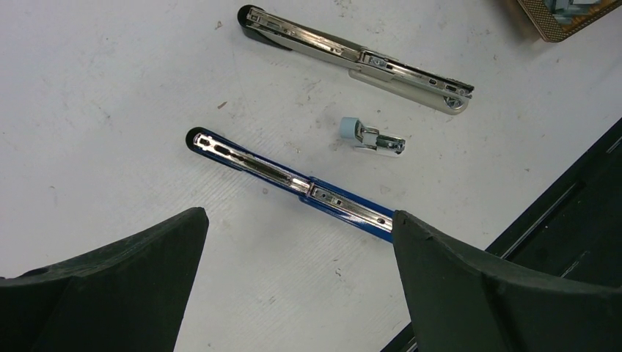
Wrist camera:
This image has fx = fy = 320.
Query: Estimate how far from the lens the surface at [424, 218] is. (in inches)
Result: 15.5
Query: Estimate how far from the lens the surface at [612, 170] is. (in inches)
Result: 16.7
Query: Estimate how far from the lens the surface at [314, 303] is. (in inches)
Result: 14.8
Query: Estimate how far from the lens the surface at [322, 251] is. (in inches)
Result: 14.8
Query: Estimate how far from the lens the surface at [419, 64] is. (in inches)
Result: 15.4
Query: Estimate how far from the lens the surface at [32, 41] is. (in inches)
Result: 13.4
